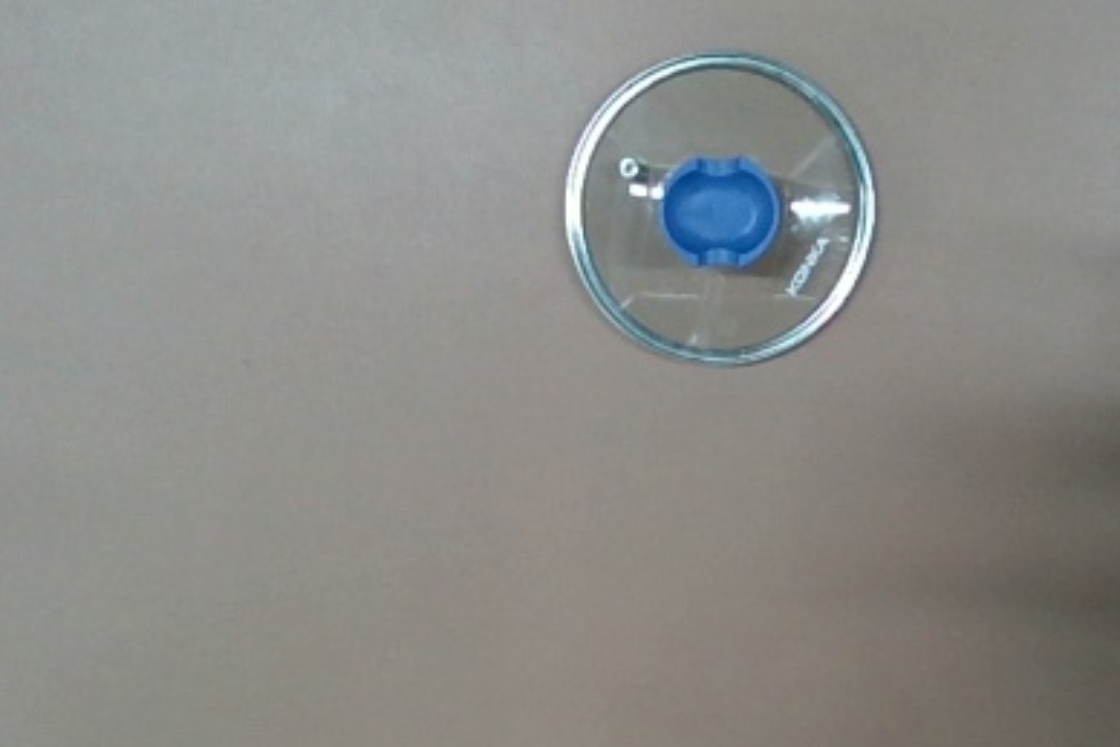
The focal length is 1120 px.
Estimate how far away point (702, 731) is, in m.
0.70
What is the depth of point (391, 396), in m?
0.66
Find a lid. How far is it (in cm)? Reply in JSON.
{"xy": [720, 200], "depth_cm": 57.2}
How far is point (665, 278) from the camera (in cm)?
63.9
